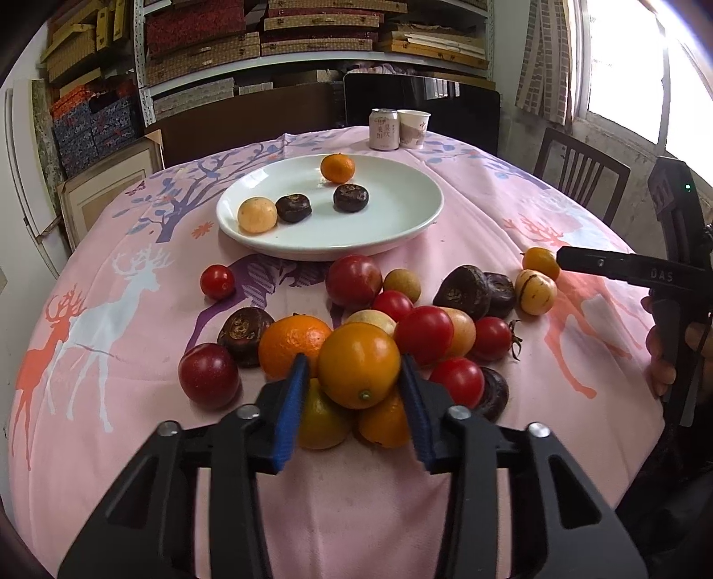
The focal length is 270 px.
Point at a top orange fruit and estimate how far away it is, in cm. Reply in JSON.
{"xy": [358, 364], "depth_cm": 10.1}
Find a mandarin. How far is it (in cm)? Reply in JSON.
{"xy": [337, 168], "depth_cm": 33.7}
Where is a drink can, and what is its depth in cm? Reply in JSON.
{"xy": [383, 129], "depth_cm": 49.3}
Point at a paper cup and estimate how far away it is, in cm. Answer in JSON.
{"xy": [413, 128], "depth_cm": 50.0}
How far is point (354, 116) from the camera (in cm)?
107.2
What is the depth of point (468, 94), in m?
1.11
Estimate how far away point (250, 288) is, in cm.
22.7
